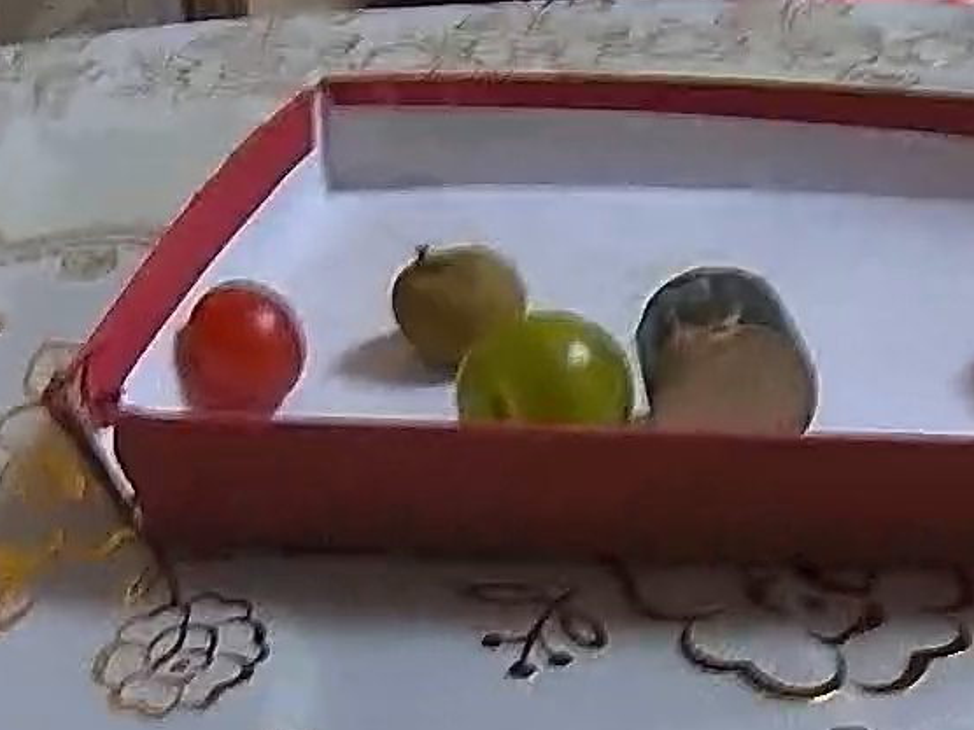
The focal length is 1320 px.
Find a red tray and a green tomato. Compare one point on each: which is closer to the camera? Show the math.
Red tray: pixel (910, 221), depth ~ 38.0 cm
Green tomato: pixel (549, 365), depth ~ 25.2 cm
Depths: 25.2 < 38.0
Closer to the camera: green tomato
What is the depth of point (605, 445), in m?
0.224
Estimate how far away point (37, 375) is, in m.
0.306
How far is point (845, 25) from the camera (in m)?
0.603
